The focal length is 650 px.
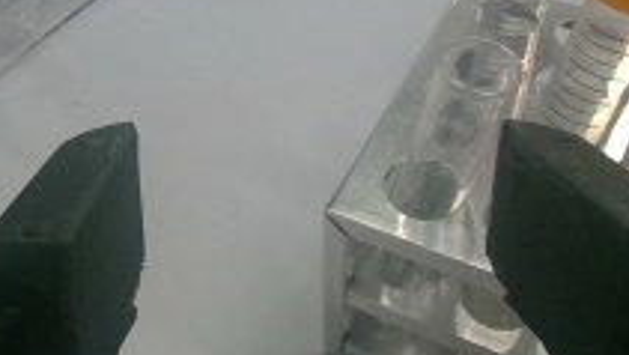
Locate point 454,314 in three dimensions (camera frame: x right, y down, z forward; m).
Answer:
(0.034, 0.034, 0.162)

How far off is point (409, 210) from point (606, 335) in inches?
2.71

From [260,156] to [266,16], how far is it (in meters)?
0.091

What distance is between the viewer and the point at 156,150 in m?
0.256

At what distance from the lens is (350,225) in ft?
0.479

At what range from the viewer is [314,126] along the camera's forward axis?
26.5 centimetres

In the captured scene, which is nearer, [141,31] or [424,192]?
[424,192]

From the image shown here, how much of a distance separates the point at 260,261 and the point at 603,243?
0.154 m

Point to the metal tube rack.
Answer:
[415, 266]

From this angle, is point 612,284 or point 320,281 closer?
point 612,284

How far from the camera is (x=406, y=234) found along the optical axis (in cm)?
14.2

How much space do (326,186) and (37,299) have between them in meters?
0.178

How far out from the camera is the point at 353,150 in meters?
0.256

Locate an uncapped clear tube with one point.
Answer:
(466, 111)

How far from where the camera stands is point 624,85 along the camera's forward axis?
0.439 ft

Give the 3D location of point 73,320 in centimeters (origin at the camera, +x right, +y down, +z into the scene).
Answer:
(-2.8, 1.6, 7.2)

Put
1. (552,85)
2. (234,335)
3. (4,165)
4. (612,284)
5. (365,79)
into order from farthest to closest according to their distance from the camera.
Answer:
(365,79)
(4,165)
(234,335)
(552,85)
(612,284)

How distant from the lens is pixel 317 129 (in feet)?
0.867

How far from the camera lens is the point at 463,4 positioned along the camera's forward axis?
0.197 meters
